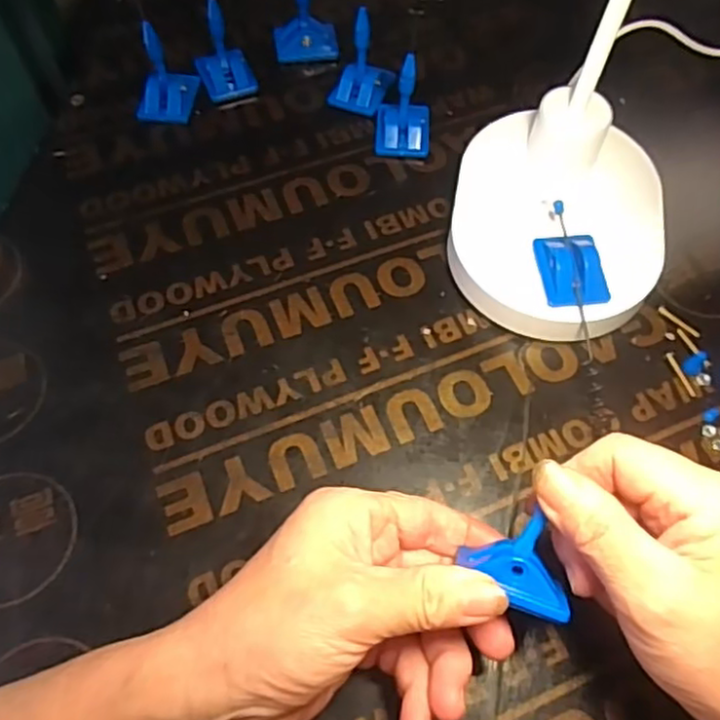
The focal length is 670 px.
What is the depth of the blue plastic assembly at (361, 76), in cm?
44.3
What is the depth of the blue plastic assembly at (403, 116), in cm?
42.2
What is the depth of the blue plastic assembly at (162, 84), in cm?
43.8
